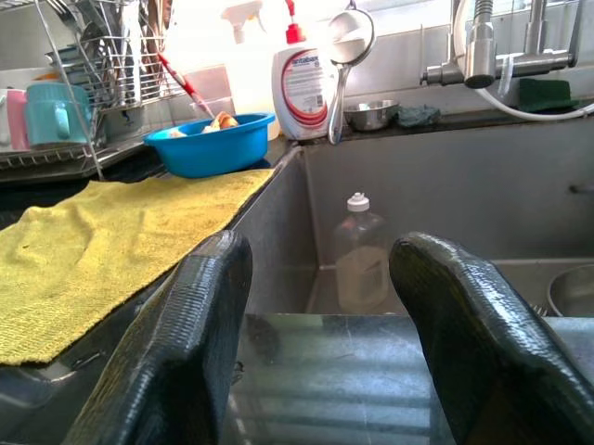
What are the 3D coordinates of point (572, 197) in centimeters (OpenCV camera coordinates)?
(37.8, -3.2, 51.1)

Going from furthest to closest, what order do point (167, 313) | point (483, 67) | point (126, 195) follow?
point (126, 195)
point (483, 67)
point (167, 313)

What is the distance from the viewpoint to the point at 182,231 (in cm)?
30.2

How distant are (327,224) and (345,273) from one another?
4.64 inches

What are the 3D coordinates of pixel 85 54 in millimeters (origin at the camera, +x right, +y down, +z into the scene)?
(-262, -205, 457)

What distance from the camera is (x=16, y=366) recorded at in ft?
0.597

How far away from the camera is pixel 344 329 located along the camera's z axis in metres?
0.166

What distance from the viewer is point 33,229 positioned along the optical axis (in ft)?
1.202

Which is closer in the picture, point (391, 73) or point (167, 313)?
point (167, 313)

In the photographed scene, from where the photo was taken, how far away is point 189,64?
0.591m

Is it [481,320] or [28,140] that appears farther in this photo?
[28,140]

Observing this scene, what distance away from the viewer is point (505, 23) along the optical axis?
0.484 meters

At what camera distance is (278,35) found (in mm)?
527

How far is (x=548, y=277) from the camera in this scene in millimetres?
521

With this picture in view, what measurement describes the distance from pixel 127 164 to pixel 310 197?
0.275m

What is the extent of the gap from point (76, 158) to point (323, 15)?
39.1 cm

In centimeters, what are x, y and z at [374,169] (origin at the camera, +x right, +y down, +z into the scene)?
(11.2, -7.5, 54.9)

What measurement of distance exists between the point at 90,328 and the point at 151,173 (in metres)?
0.320

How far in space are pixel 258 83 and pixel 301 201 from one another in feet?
0.615

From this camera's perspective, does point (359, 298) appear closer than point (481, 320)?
No

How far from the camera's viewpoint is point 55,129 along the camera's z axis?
0.469 meters

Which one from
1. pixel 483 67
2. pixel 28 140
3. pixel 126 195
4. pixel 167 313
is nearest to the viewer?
pixel 167 313

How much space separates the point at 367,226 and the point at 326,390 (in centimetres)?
35.7
